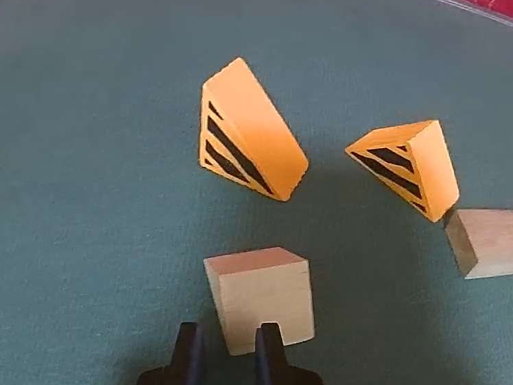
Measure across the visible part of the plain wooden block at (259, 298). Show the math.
True size ≈ 3.1 cm
Endpoints: (216, 308), (311, 288)
Size in pixels = √((311 - 216)² + (308 - 288)²) = 97 px
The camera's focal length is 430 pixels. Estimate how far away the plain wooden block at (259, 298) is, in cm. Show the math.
Distance from the camera = focal length · true size / size in pixels = 430 · 3.1 / 97 = 13.7 cm
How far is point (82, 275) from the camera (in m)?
0.15
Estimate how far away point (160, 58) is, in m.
0.25
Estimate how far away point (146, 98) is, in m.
0.22
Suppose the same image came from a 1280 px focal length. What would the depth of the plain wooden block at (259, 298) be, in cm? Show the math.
Distance from the camera = focal length · true size / size in pixels = 1280 · 3.1 / 97 = 40.9 cm
